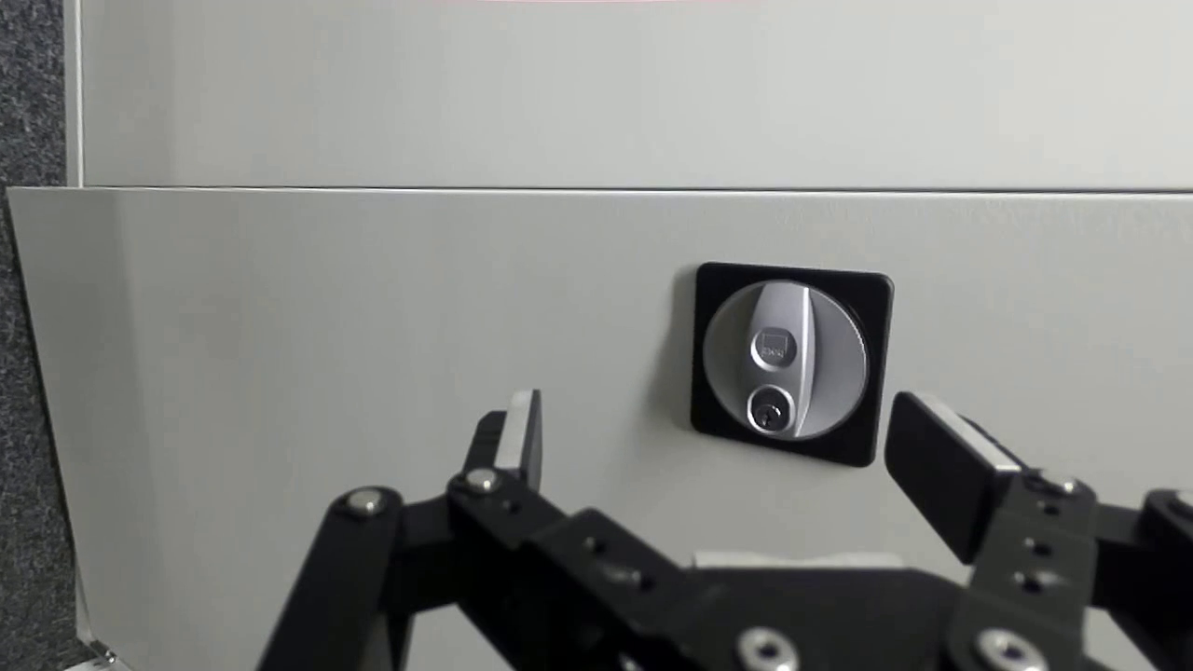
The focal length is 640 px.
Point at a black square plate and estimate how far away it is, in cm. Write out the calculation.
Location: (857, 444)
Opposite edges: (693, 357), (884, 371)
Apparent size = √((884 - 693)² + (371 - 357)²) = 192 px
Actual size ≈ 8.7 cm
Distance from the camera = focal length × actual size / apparent size = 640 × 8.7 / 192 = 29.0 cm
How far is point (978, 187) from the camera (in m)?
0.31
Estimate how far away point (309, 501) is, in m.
0.54
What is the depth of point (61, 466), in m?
0.87
